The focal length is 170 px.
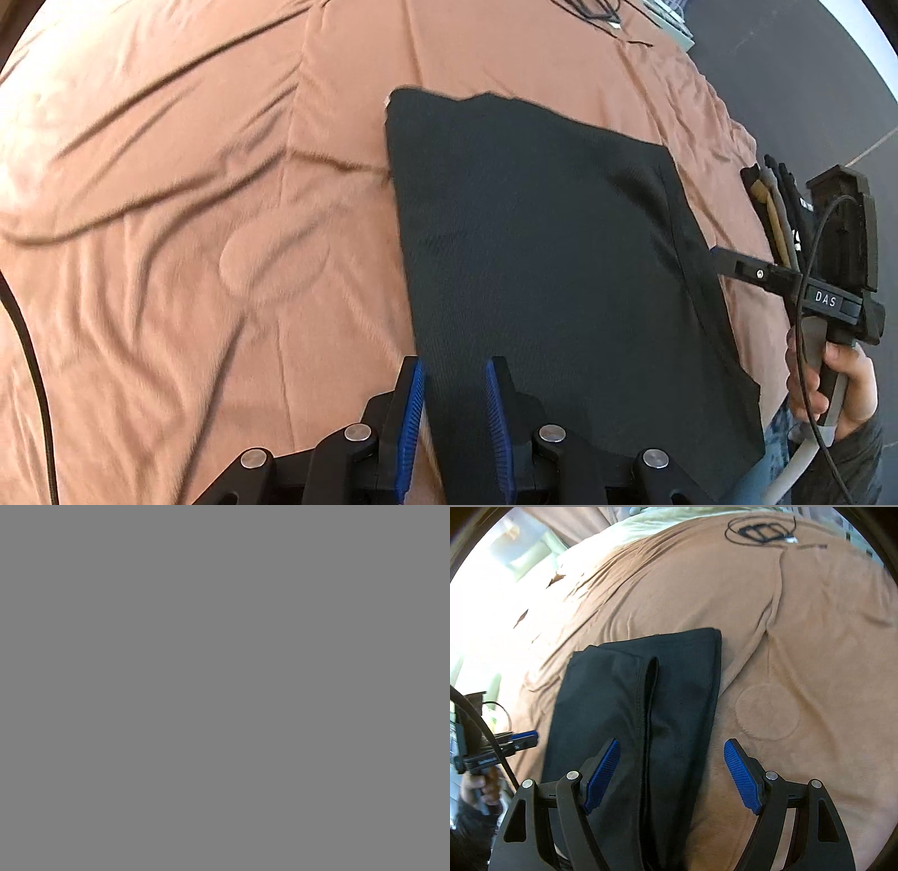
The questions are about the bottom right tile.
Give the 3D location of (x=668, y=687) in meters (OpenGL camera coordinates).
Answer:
(-0.007, 0.006, -0.155)

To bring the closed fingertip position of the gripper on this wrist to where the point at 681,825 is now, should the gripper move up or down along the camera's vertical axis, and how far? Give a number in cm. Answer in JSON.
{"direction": "down", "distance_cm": 6.5}

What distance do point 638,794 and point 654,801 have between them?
0.046 ft

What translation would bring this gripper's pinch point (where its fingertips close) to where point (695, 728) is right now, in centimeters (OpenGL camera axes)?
(1.3, 1.0, -0.2)

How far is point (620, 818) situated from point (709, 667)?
15.6 cm

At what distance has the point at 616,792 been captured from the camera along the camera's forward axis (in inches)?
5.08

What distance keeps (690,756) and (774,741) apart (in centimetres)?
6.3

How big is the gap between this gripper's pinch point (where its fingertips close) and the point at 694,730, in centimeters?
1.5

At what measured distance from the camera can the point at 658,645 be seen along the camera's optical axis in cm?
18.0

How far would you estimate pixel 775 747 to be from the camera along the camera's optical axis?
0.355ft

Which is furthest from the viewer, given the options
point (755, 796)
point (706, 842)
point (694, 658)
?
point (694, 658)

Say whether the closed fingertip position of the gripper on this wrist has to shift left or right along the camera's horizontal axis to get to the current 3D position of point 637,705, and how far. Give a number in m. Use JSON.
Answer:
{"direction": "left", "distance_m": 0.036}

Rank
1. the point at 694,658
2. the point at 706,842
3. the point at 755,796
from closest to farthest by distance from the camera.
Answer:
the point at 755,796 → the point at 706,842 → the point at 694,658

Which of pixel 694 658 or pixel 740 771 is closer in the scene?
pixel 740 771

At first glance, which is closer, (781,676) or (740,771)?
(740,771)

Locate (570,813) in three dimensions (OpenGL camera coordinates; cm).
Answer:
(-3.9, -4.4, -4.5)

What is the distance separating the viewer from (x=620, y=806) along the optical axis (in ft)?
0.404

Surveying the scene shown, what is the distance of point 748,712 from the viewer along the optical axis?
0.417 feet

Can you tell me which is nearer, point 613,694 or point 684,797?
point 684,797

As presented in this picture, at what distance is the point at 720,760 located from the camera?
12.2cm

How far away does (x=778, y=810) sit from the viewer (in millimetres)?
47

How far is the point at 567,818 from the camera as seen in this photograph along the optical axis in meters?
0.041

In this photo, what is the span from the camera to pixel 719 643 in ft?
0.509

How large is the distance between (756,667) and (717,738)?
0.227 feet

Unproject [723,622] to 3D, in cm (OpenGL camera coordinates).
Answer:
(5.0, 7.6, -17.2)

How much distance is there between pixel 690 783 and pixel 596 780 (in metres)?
0.073
